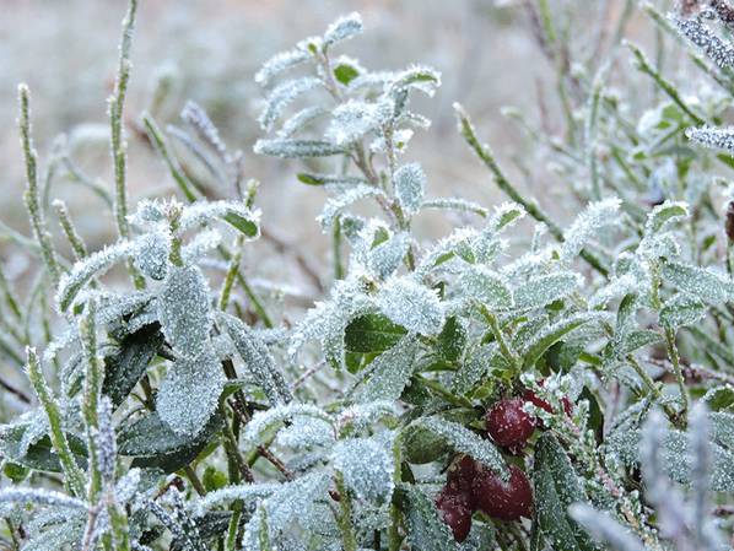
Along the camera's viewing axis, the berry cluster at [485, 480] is 9 in out.
